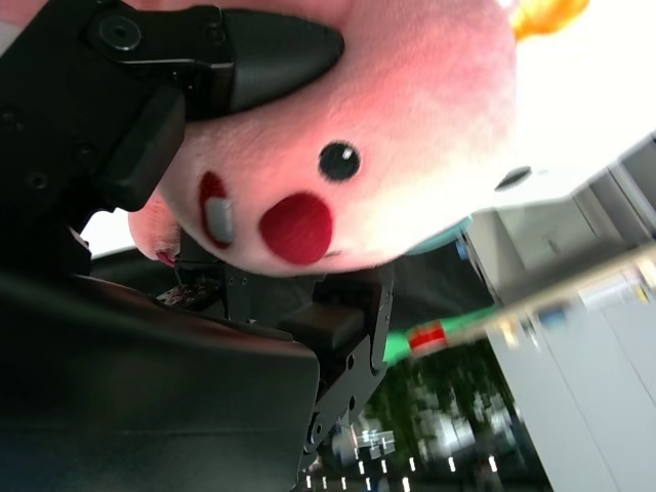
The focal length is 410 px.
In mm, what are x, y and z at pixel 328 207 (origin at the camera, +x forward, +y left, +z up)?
(84, 0, 9)

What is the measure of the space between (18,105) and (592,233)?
1891 mm

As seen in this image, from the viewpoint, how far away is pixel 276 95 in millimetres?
78

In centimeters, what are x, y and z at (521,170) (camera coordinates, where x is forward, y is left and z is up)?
(52.8, -25.0, 10.3)

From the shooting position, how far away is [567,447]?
6.935 feet

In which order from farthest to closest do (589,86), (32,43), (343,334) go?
(589,86), (343,334), (32,43)

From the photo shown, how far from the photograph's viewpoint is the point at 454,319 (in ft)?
3.108

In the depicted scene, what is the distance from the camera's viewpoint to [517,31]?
0.809ft

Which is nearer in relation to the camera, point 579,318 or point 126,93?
point 126,93

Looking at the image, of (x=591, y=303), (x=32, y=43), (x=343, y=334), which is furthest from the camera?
(x=591, y=303)

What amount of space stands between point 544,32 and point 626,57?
0.182 m

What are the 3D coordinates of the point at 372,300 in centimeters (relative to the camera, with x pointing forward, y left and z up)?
(12.7, -1.3, -1.6)

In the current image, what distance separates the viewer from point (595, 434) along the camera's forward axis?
1.980 m

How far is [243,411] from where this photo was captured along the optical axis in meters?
0.070

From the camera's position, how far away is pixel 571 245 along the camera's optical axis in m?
1.661

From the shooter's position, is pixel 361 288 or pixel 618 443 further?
pixel 618 443

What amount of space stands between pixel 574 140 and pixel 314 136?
1.714ft

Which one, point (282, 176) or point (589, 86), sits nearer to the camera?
point (282, 176)

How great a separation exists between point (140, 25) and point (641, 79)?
0.505 meters

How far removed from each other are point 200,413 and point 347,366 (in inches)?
2.23

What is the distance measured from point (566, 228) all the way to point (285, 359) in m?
1.882

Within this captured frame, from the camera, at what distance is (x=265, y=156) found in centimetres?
8.0

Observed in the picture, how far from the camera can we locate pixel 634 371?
1778 millimetres
